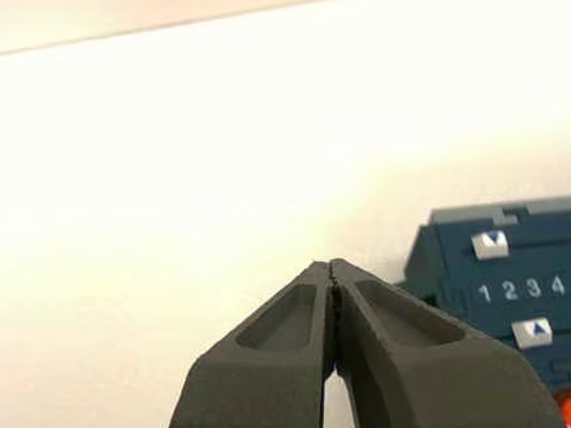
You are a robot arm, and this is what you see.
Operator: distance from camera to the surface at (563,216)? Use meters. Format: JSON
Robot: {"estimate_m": 0.364}
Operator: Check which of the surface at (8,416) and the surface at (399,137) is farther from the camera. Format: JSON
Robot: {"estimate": "surface at (399,137)"}
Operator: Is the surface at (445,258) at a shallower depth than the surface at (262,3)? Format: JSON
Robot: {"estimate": true}
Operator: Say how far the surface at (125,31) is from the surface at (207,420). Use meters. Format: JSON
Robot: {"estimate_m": 0.567}
